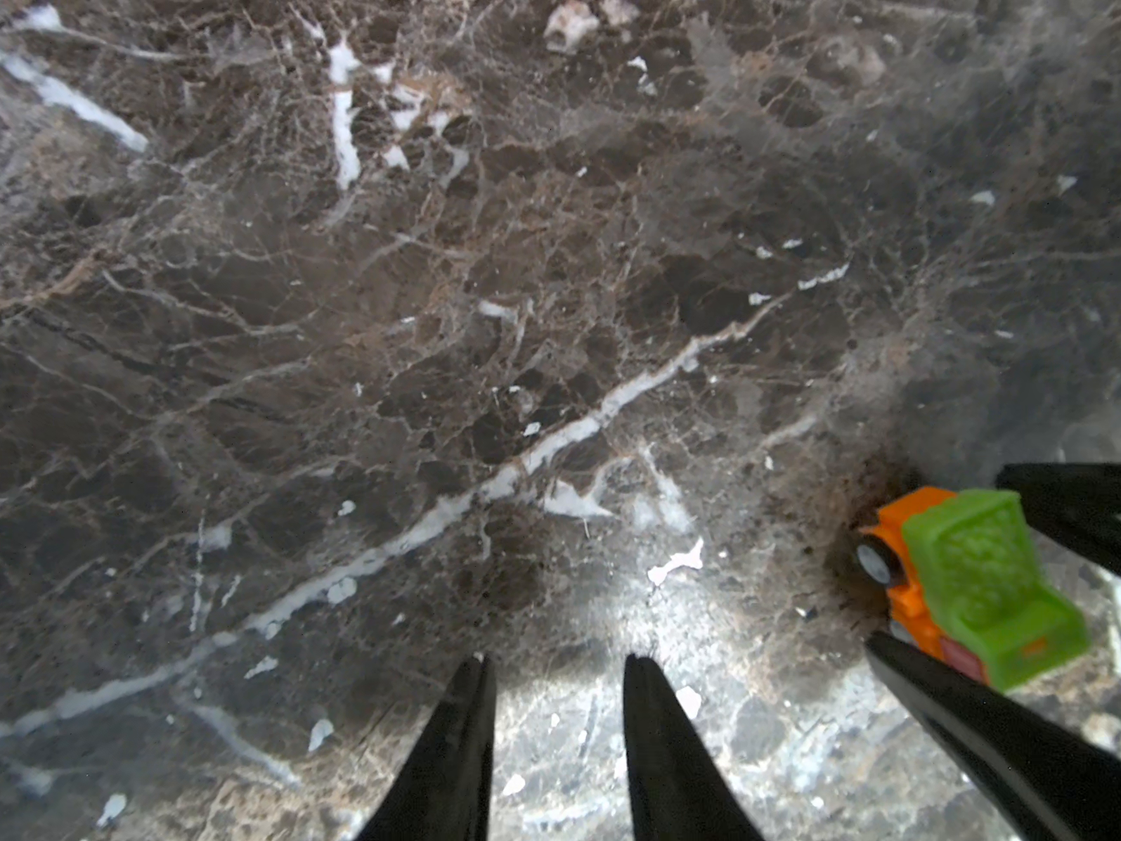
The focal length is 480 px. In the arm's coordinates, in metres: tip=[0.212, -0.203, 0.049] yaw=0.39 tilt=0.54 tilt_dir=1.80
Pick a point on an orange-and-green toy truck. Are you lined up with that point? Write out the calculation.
Orange-and-green toy truck: at (947, 552)
Going straight down, the gripper lands at: (545, 609)
Gap right in the picture ~ 0.093 m
Gap up in the picture ~ 0.019 m
Picture right, in the arm's axes = (cos(yaw), sin(yaw)) = (cos(0.39), sin(0.39)) = (0.925, 0.380)
Picture up, in the arm's axes = (-sin(yaw), cos(yaw)) = (-0.380, 0.925)
Move = gap right * picture right + gap up * picture up = 0.093 * (0.925, 0.380) + 0.019 * (-0.380, 0.925) = (0.079, 0.053) m
Goal = tip + move = (0.212, -0.203) + (0.079, 0.053) = (0.291, -0.150) m
Distance to move = sqrt(0.079**2 + 0.053**2) = 0.095 m
Lined up (within 0.02 m)? 0.095 >= 0.02, so no
